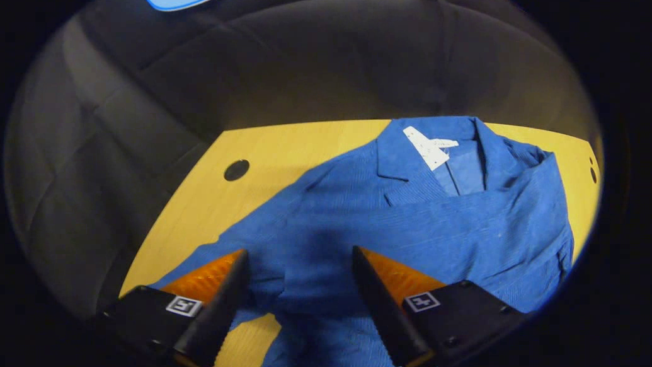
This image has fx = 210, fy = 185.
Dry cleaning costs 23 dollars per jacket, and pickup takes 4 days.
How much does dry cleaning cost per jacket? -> Dry cleaning costs 23 dollars per jacket.
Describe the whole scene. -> A garment with a collar and lapels is spread out on a table, with one sleeve lying across its front and a white piece of something at the neck. Two gripper fingers reach in from the bottom of the view, and dark fabric fills the background.
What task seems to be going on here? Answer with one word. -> Folding
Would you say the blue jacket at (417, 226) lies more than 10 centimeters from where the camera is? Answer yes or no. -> yes
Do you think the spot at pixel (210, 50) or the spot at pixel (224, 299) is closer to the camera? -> the spot at pixel (224, 299)
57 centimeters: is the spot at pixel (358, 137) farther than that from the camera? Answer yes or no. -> no
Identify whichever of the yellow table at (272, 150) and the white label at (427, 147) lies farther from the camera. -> the yellow table
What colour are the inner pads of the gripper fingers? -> Orange
